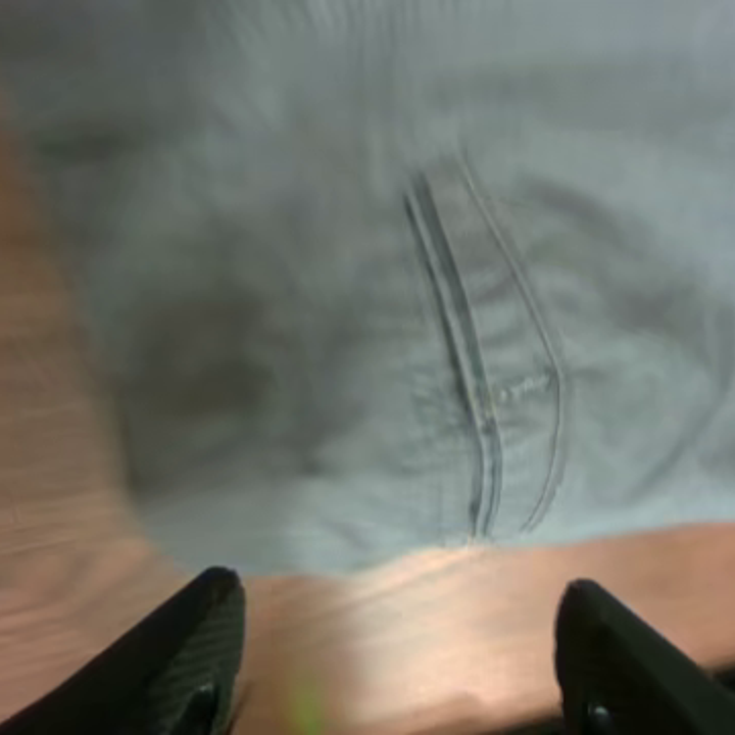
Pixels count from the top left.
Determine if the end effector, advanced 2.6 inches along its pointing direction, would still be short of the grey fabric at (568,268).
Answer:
Yes
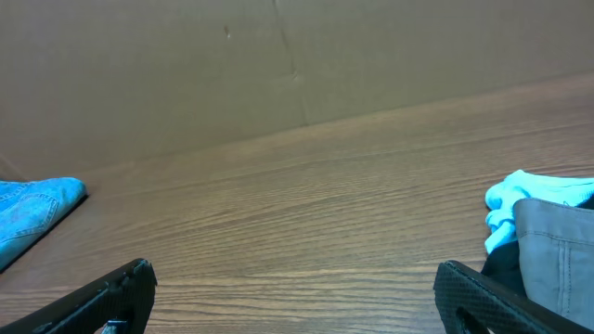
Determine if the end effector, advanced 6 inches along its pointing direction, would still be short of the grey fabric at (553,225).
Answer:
No
